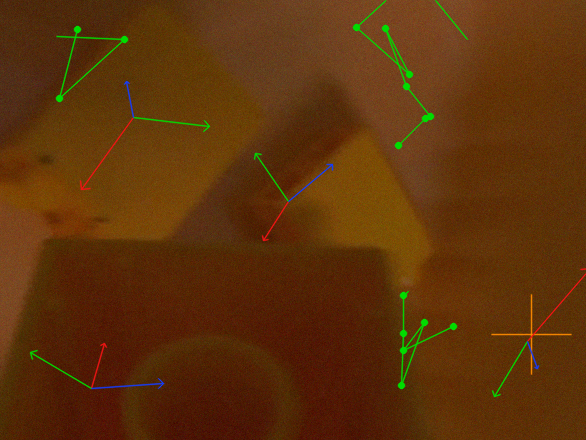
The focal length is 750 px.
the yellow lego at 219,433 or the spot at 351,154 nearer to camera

Of the spot at 351,154 and the yellow lego at 219,433, the one nearer the lens is the yellow lego at 219,433.

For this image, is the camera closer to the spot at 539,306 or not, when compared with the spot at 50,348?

No

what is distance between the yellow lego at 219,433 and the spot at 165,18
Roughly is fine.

In the real scene, the yellow lego at 219,433 and the spot at 165,18 are separated by 0.08 m, point to point.

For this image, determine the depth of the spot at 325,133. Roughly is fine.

The camera sees the spot at 325,133 at a depth of 0.19 m.

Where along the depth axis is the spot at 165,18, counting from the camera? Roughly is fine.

From where the picture was taken, the spot at 165,18 is about 0.14 m away.

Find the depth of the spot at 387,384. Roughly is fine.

The spot at 387,384 appears at a camera distance of 0.07 m.

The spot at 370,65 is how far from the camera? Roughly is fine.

Looking through the camera, the spot at 370,65 is about 0.20 m away.

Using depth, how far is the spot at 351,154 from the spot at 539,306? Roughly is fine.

The spot at 351,154 and the spot at 539,306 sit about 0.06 m from each other.

